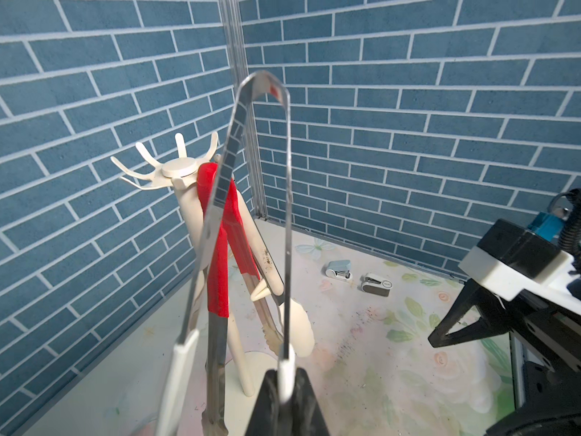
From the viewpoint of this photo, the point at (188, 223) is 212 mm away.
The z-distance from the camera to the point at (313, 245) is 727 mm.
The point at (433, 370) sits 440 mm from the camera.
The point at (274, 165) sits 798 mm from the camera.
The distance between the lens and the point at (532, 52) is 417 mm.
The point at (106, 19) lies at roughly 417 mm from the camera.
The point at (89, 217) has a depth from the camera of 448 mm.
